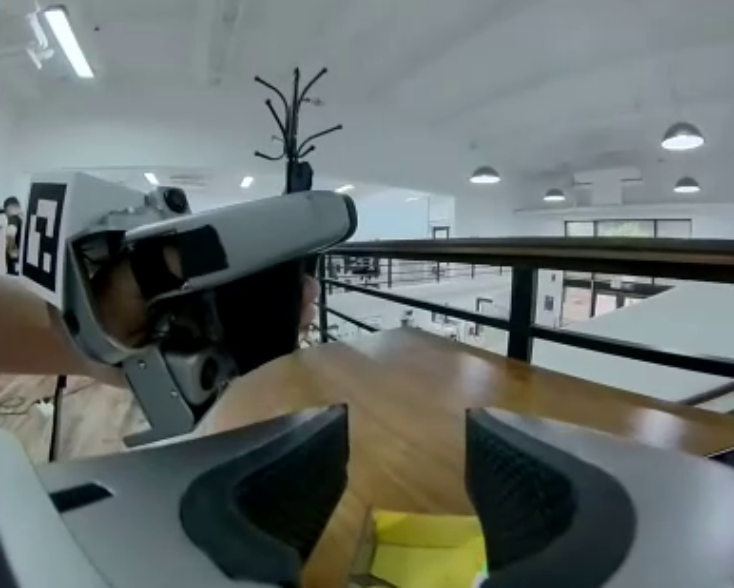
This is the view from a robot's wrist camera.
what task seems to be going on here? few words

Handling a yellow object on a table with hand-held grippers

What distance separates point (512, 351) from the camera? Round it.

0.7 m.

I need to know if the black railing @ (649, 259) is closer than 0.2 m to the camera.

No.

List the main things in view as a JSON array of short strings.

["gripper jaws", "second gripper device with a square marker", "person's arm", "wooden table", "yellow object", "black railing", "coat rack", "ceiling lights", "windows"]

I want to know how far point (438, 80) is from the black railing @ (649, 259). Round it.

5.4 m.

Point (504, 111) is how far from point (546, 107)? Round it.

0.9 m.

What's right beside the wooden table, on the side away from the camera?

A black metal railing runs along the far side of the table.

